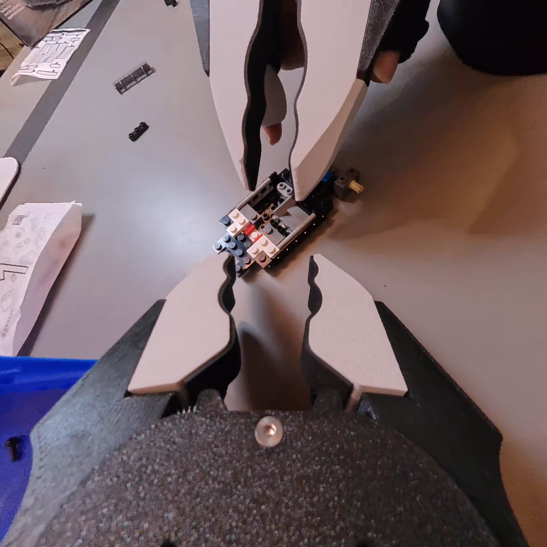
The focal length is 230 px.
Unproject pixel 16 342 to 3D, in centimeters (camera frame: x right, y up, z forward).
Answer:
(-19.8, -5.3, 17.6)

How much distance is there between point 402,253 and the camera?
0.457ft

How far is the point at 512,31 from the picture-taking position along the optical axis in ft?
0.495

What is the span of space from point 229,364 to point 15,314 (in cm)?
22.3

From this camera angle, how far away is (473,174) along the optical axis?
0.144 metres

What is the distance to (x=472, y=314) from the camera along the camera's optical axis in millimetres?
121

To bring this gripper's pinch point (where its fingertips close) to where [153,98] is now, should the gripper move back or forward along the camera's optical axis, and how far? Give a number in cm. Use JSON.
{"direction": "forward", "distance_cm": 11.1}

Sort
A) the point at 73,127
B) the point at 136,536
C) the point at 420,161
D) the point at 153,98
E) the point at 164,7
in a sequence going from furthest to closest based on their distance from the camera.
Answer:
the point at 164,7, the point at 73,127, the point at 153,98, the point at 420,161, the point at 136,536

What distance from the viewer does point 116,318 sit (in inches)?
6.83

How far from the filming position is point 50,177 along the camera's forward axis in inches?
9.98

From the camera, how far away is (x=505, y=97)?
15.5cm

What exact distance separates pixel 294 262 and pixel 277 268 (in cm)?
1.3

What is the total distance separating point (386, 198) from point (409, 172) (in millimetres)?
25

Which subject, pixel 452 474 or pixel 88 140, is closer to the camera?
pixel 452 474

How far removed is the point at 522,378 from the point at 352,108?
0.145 m

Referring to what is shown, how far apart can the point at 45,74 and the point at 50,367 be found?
46.7 centimetres

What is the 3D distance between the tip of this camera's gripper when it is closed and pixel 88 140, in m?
0.275

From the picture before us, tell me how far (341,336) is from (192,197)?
0.172 metres

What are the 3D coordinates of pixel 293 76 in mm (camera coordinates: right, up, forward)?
(18, 182, 212)

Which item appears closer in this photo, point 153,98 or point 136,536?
point 136,536

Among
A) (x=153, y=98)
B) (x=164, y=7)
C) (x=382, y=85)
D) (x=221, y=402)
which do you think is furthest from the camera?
(x=164, y=7)

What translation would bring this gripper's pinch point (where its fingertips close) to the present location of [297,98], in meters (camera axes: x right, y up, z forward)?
(0.011, 0.066, -0.044)

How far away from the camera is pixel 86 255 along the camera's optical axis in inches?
7.94

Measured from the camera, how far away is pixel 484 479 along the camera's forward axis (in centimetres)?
4.6

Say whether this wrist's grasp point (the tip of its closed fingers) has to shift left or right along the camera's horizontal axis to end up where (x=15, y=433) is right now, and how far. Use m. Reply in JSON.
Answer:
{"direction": "left", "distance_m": 0.179}

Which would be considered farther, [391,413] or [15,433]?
[15,433]

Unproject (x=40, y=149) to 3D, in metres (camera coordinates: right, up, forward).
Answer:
(-0.282, 0.149, 0.277)
